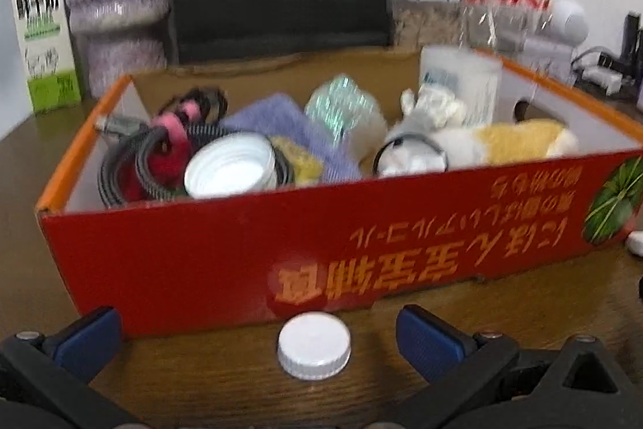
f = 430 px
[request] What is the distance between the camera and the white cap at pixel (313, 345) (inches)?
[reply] The distance from the camera to the white cap at pixel (313, 345) is 6 in.
